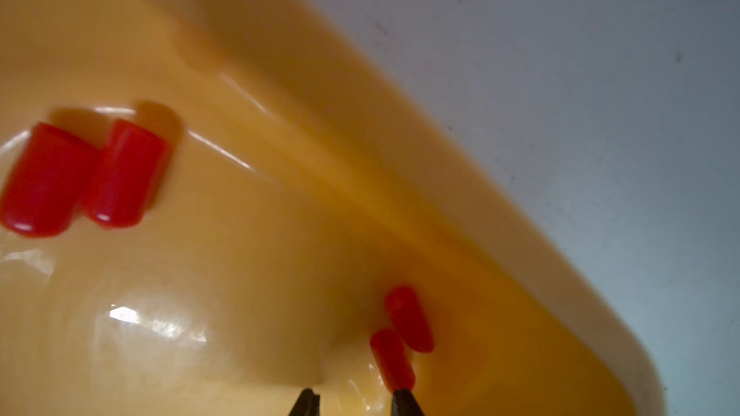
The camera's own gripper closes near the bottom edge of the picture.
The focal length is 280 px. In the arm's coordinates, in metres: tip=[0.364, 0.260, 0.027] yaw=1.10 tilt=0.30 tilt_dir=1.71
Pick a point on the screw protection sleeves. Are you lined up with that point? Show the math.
Screw protection sleeves: pixel (392, 359)
Spot straight below the gripper: (348, 383)
Gap right in the picture ≈ 0.016 m
Gap up in the picture ≈ 0.009 m
Picture right, in the arm's axes = (cos(yaw), sin(yaw)) = (cos(1.10), sin(1.10)) = (0.454, 0.891)
Picture up, in the arm's axes = (-sin(yaw), cos(yaw)) = (-0.891, 0.454)
Move = gap right · picture right + gap up · picture up = 0.016 · (0.454, 0.891) + 0.009 · (-0.891, 0.454) = (-0.001, 0.018) m
Goal = tip + move = (0.364, 0.260) + (-0.001, 0.018) = (0.363, 0.278) m
Distance to move = √((-0.001)² + 0.018²) = 0.018 m
Lined up (within 0.02 m)? 0.018 < 0.02, so yes
